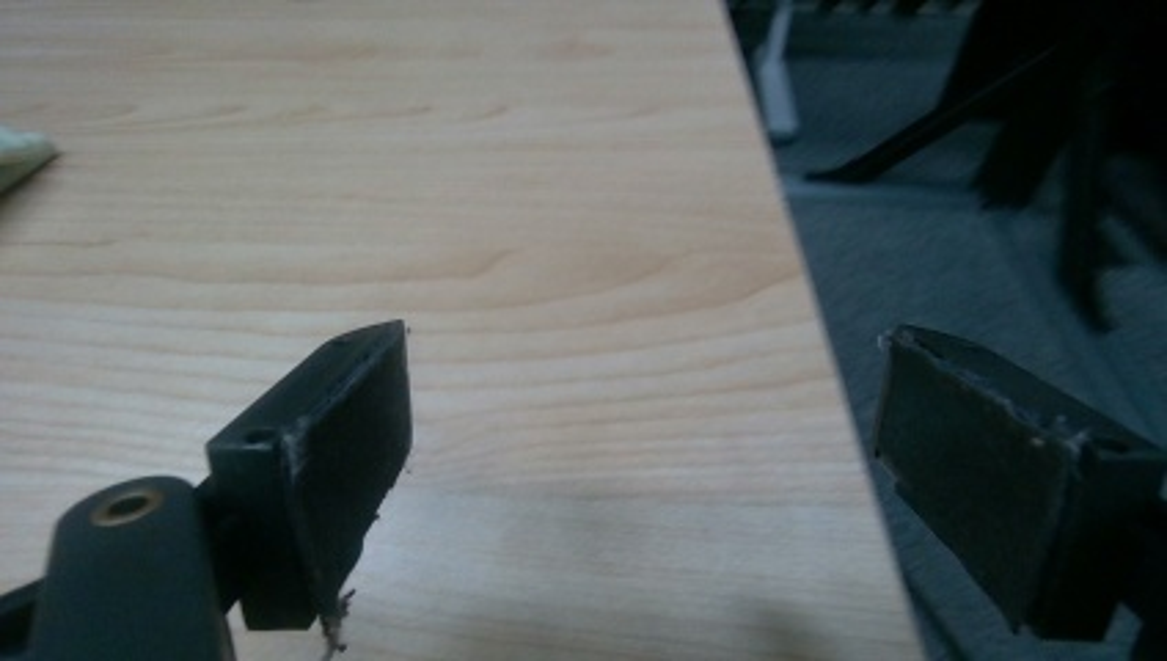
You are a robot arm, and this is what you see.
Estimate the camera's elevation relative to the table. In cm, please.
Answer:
12.5
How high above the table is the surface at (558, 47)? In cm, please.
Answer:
0.0
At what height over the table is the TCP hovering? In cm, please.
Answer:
3.8
